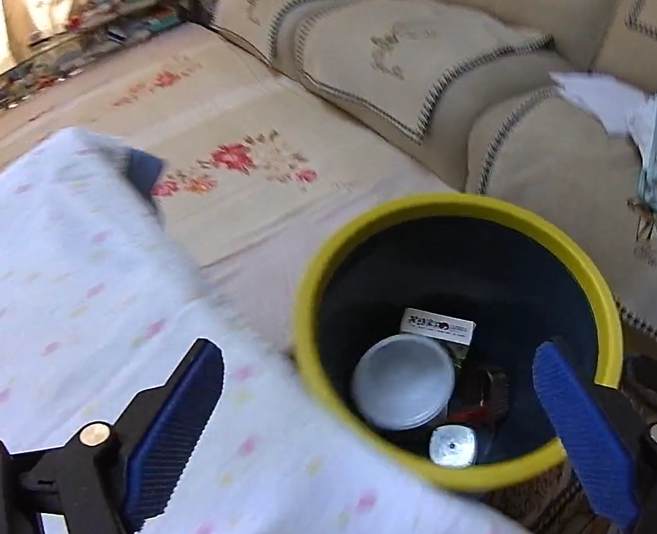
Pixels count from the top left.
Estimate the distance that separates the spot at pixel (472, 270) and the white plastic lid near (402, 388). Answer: Roughly 5.0 inches in a straight line.
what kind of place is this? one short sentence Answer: It looks like a living room with a beige sofa.
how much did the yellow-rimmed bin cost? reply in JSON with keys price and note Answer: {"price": null, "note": "can't tell the price from the photo"}
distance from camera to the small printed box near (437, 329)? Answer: The small printed box near (437, 329) sits about 16.3 inches away.
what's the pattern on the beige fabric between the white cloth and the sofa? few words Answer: red and pink flowers
